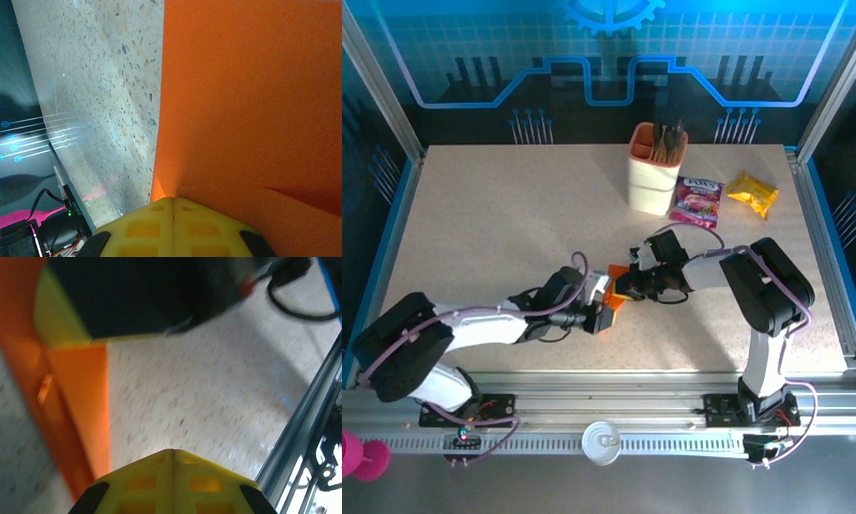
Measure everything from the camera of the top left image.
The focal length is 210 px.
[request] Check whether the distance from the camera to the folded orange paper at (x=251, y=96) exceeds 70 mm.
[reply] Nope.
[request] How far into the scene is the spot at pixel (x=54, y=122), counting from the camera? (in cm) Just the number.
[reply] 37.6
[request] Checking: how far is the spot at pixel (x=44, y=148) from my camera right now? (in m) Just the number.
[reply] 0.642
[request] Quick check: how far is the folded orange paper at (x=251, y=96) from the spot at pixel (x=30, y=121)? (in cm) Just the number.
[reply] 69.0
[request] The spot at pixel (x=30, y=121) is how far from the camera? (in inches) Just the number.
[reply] 23.4
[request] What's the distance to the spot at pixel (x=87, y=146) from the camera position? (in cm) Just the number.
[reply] 20.8
